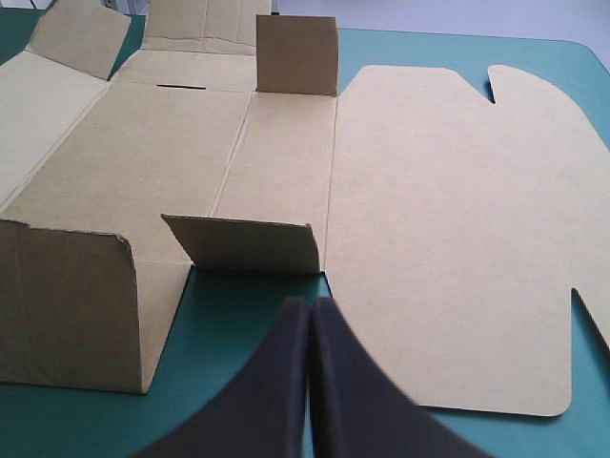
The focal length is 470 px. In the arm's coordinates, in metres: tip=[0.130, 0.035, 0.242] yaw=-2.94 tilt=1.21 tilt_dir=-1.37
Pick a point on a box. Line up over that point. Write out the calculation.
Box: pixel (429, 190)
Where the gripper would land: below the image
Gap right in the image ≈ 0.113 m
Gap up in the image ≈ 0.263 m
Image right, in the arm's axes = (cos(yaw), sin(yaw)) = (cos(-2.94), sin(-2.94)) = (-0.980, -0.200)
Image up, in the arm's axes = (-sin(yaw), cos(yaw)) = (0.200, -0.980)
Move = gap right · image right + gap up · image up = 0.113 · (-0.980, -0.200) + 0.263 · (0.200, -0.980) = (-0.058, -0.280) m
New position = tip + move = (0.130, 0.035) + (-0.058, -0.280) = (0.072, -0.245) m
Length of the move = √((-0.058)² + (-0.280)²) = 0.286 m
Lined up already (within 0.02 m)? 0.286 ≥ 0.02, so no
